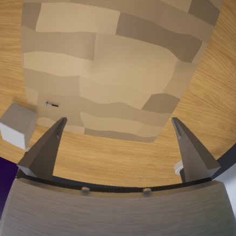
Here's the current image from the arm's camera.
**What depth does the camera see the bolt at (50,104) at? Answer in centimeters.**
Maybe 20.1 centimeters.

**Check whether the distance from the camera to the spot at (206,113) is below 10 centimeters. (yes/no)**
No

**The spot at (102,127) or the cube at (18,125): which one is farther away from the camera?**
That's the spot at (102,127).

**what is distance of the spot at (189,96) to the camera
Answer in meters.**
It's 0.200 meters away.

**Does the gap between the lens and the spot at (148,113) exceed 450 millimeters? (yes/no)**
No

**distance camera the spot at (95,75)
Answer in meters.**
About 0.175 meters.

